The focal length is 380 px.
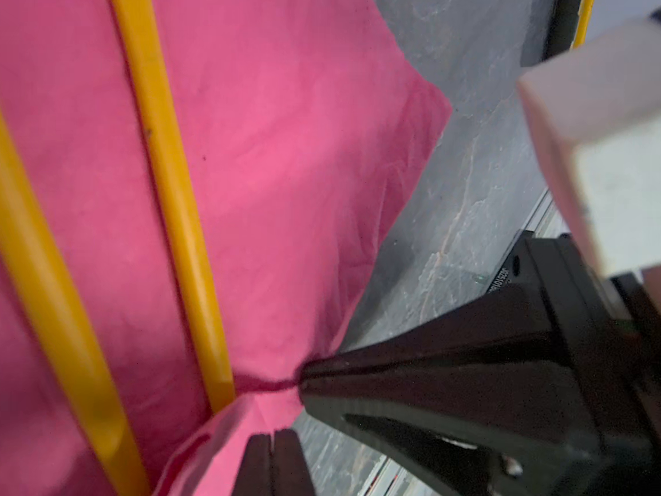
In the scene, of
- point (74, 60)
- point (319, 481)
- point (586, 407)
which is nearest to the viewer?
point (74, 60)

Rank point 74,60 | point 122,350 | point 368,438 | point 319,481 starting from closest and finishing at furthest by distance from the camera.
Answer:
point 74,60, point 122,350, point 368,438, point 319,481

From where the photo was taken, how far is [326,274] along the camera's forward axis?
0.135m

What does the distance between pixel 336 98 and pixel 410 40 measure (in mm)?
62

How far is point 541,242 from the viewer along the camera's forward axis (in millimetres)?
143

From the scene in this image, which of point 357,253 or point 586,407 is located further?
point 357,253

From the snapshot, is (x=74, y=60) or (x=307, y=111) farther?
(x=307, y=111)

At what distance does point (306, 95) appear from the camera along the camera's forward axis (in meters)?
0.103

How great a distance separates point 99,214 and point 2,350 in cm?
2.8

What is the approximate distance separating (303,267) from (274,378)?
0.035 meters

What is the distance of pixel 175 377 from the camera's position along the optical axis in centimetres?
9.2

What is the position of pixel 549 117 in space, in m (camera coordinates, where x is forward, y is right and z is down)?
(0.069, 0.035, -0.020)

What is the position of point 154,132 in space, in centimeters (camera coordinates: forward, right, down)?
(7.0, -3.4, -2.1)

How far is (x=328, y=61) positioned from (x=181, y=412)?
0.097 metres

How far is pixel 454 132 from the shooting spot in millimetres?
214

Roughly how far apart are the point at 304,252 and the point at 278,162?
0.031 meters

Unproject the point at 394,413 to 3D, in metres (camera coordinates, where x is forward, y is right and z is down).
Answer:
(0.122, 0.018, 0.046)

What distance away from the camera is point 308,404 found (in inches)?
5.43

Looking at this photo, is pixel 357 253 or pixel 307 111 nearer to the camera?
pixel 307 111

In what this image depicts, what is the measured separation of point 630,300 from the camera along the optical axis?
0.126 meters

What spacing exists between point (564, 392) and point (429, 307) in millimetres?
136

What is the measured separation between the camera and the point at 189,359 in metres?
0.095

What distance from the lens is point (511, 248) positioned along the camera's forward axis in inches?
15.22
